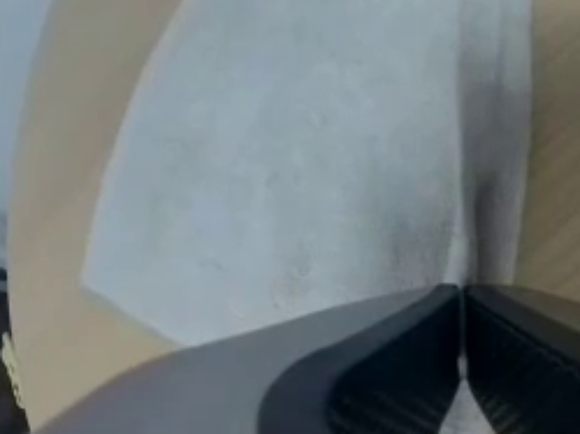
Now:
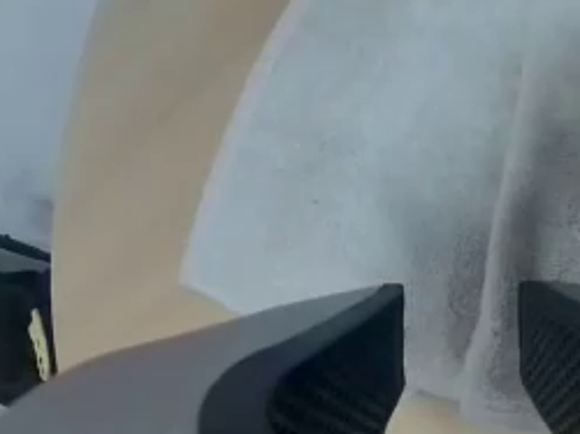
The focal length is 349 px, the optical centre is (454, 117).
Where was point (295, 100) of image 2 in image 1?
[257, 118]
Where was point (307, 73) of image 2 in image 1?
[270, 84]
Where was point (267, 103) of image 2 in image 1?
[225, 121]
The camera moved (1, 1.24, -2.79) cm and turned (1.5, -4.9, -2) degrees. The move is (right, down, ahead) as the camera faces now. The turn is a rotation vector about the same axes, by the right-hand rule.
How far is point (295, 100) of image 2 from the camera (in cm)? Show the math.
Same point in image 1: (257, 118)
Lens distortion: too large to triangulate
Depth by eye ≈ 20.8 cm
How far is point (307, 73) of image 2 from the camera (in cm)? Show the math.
Same point in image 1: (270, 84)
Lens distortion: too large to triangulate
Depth by eye ≈ 21.7 cm
